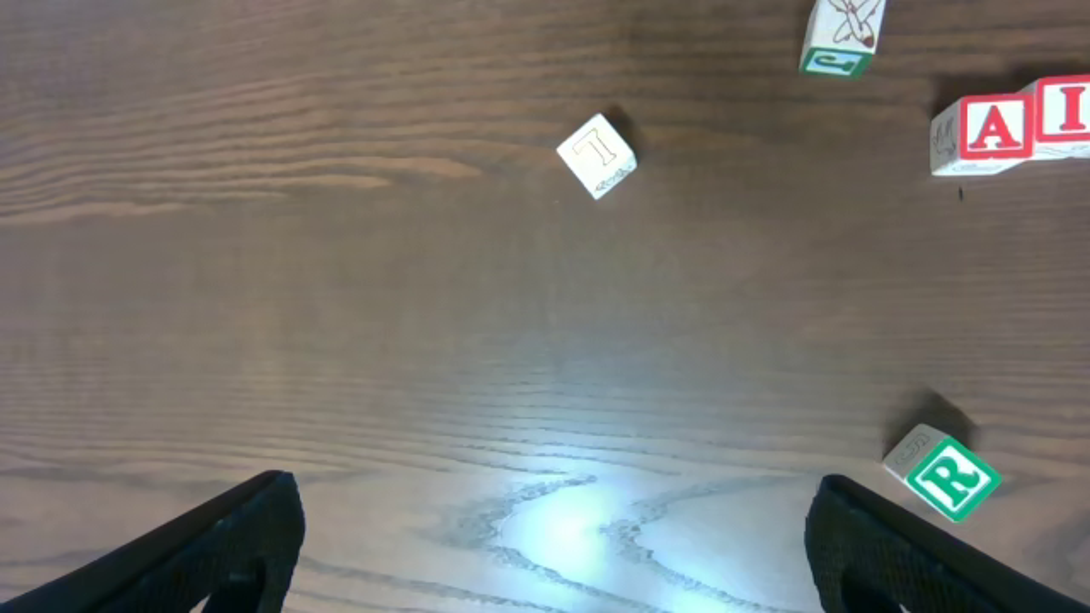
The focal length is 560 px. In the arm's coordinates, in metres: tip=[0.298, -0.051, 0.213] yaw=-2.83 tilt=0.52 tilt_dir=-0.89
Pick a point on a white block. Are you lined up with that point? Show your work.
White block: at (981, 130)
Spot straight below the gripper: (625, 378)
Error right in the picture ≈ 0.162 m
Error up in the picture ≈ 0.121 m
Picture right, in the arm's axes = (cos(yaw), sin(yaw)) = (cos(-2.83), sin(-2.83)) = (-0.952, -0.307)
Picture up, in the arm's axes = (-sin(yaw), cos(yaw)) = (0.307, -0.952)
Move = error right · picture right + error up · picture up = 0.162 · (-0.952, -0.307) + 0.121 · (0.307, -0.952) = (-0.117, -0.165) m
New position = tip + move = (0.298, -0.051) + (-0.117, -0.165) = (0.181, -0.216) m
Distance to move = √((-0.117)² + (-0.165)²) = 0.202 m
Lined up (within 0.02 m)? 0.202 ≥ 0.02, so no
